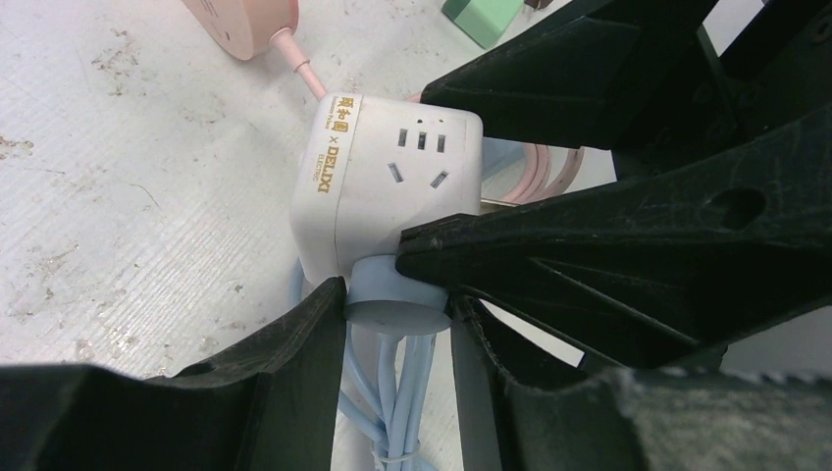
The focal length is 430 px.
[request] With image rows numbered from the top starting at zero, is the row number of the green plug larger than that of the white adapter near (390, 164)?
[A] no
[B] yes
[reply] A
[request] If the photo were flipped upside down, which of the white adapter or the green plug would end up nearer the bottom edge?
[A] the white adapter
[B] the green plug
[reply] B
[request] Suppose a cable pulls the green plug and the white adapter toward the lens at the same speed. Does the white adapter arrive first?
[A] yes
[B] no
[reply] A
